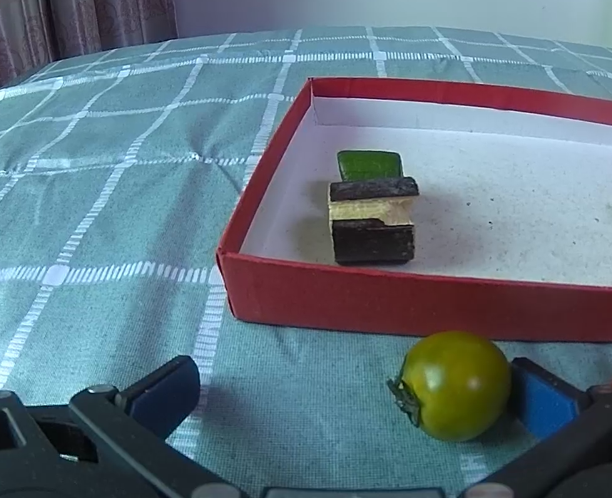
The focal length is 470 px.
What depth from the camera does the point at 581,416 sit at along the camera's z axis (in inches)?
2.95

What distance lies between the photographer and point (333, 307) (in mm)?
161

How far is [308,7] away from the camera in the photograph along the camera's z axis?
107.2cm

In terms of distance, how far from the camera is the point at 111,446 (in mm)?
74

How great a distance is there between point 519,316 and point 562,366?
28mm

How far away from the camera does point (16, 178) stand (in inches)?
11.43

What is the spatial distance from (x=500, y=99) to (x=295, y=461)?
259mm

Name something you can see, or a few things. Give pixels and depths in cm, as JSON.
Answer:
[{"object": "green checked cloth", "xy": [86, 203], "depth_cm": 25.7}, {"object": "red tray", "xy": [492, 306], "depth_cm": 14.7}, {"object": "green tomato", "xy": [455, 386], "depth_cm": 11.6}]

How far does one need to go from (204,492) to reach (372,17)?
1.163 meters

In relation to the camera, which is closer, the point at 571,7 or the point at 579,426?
the point at 579,426

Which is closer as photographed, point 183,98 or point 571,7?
point 183,98

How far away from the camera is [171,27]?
1194 mm

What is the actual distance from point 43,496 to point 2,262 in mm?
208

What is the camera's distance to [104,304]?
189 mm

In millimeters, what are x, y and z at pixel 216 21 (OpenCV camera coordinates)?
(-259, -620, 1162)

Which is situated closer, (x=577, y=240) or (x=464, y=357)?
(x=464, y=357)

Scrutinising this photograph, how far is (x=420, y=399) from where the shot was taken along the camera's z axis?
121 mm

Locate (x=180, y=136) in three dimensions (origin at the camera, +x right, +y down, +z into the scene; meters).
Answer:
(-0.088, -0.077, 0.311)
